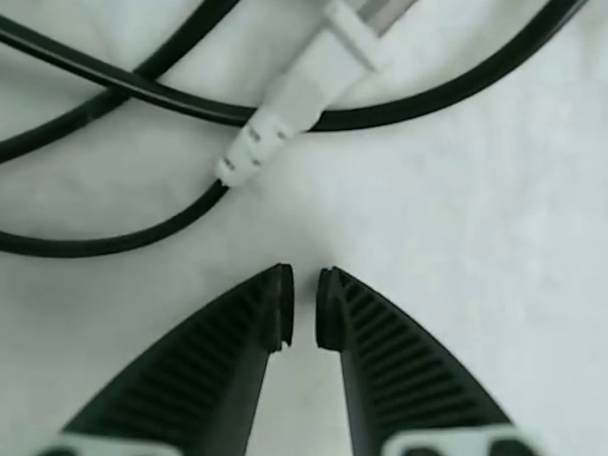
Camera-to-white two-prong plug @ <320, 48> range? I need it in centimetres. Answer in JSON.
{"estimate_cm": 8.7}
If I'm looking through this camera, how far away is the spot at <466, 421>? I need it in centimetres. Answer in JSON.
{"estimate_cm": 8.0}
How far off is the spot at <581, 232> from whoever took this picture? I need it in centimetres. Answer in JSON.
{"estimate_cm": 11.8}
